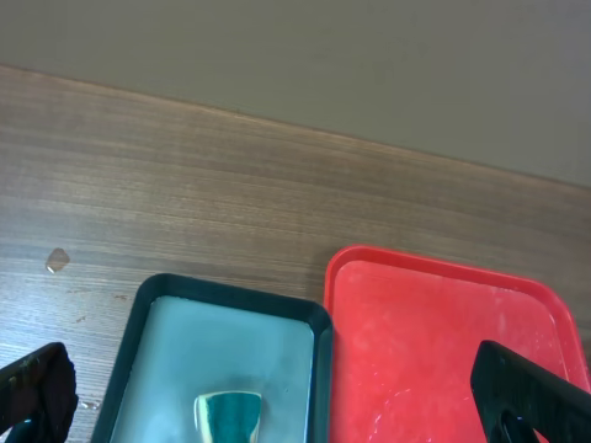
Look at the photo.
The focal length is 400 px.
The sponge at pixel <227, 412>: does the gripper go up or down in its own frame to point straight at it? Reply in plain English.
For pointing at the sponge at pixel <227, 412>, the required vertical shift in the end effector's frame is down.
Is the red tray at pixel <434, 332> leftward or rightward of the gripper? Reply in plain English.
The red tray at pixel <434, 332> lies to the gripper's right.
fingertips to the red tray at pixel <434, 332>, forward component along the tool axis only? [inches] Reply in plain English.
The red tray at pixel <434, 332> lies ahead of the gripper tips, along the gripper axis, by 10.5 in.
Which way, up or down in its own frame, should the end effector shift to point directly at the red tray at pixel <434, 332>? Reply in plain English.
For pointing at the red tray at pixel <434, 332>, the required vertical shift in the gripper's own frame is down.
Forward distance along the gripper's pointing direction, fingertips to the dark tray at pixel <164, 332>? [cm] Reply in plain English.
Moving straight along its axis, the tool tip reaches the level of the dark tray at pixel <164, 332> after 22.9 cm.
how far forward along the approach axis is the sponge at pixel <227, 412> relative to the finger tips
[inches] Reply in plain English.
The fingertips would come level with the sponge at pixel <227, 412> after a forward move of 6.2 in.
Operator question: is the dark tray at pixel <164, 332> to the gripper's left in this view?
yes
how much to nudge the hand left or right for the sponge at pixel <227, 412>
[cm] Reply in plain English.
The side offset from the fingertips to the sponge at pixel <227, 412> works out to 3.9 cm to the left.
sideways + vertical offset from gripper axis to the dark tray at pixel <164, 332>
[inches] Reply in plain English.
The alignment correction needed for the dark tray at pixel <164, 332> in the gripper's own frame is 4.2 in to the left and 7.6 in down.
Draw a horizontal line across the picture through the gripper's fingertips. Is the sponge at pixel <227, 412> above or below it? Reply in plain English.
In the picture, the sponge at pixel <227, 412> is below the gripper's fingertips.
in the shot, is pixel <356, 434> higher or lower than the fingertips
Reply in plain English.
Pixel <356, 434> is lower in the shot.
